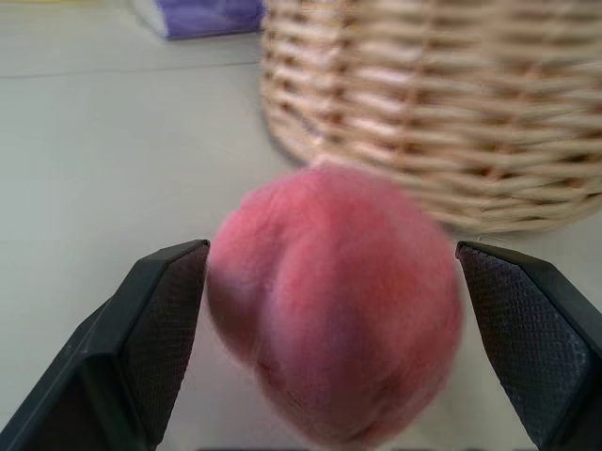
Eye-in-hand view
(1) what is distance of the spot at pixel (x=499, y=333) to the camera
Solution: Its depth is about 81 mm.
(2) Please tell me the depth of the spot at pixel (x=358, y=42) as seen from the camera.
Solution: Maybe 127 mm.
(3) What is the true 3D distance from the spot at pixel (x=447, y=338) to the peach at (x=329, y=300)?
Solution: It's about 29 mm.
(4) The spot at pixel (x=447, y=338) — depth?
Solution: I'd say 80 mm.
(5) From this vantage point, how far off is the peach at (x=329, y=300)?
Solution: About 73 mm from the camera.
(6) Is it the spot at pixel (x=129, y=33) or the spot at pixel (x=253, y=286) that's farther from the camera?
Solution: The spot at pixel (x=129, y=33) sits farther back.
